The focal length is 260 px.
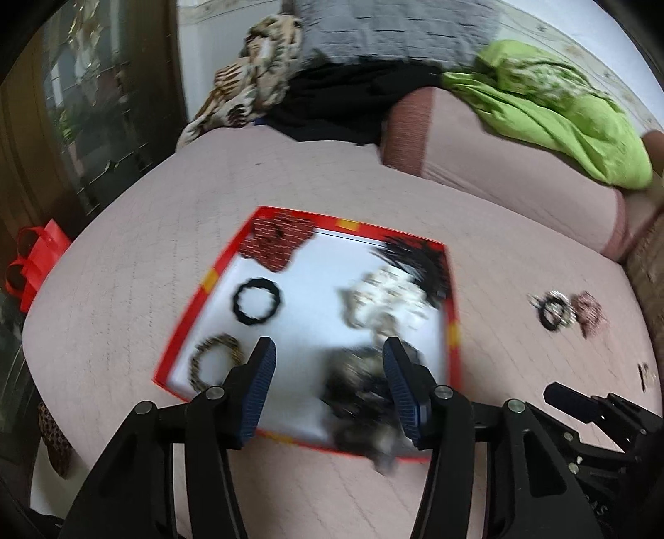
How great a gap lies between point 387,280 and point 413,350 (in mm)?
80

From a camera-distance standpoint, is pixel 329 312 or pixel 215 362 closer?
pixel 215 362

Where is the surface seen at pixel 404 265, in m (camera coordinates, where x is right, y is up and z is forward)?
(0.089, 0.015, 0.301)

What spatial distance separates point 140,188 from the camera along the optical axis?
17.40 inches

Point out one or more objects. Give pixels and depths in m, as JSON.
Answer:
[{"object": "smooth white-floored red tray", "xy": [448, 303], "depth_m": 0.261}]

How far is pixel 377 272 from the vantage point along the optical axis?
0.848ft

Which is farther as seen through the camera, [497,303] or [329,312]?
[497,303]

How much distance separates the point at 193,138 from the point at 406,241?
2.326 feet

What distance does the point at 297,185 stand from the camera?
43.1 centimetres

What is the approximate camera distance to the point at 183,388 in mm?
191

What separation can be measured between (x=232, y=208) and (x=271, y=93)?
1.456 feet

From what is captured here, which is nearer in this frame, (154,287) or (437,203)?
(154,287)

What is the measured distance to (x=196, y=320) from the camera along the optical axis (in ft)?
0.769

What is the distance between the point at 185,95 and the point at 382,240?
3.467ft

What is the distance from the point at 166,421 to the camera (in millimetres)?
63

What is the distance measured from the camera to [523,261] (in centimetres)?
35.1

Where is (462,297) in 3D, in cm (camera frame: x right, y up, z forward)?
(16.9, -2.6, 29.5)

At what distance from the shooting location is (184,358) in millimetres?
208
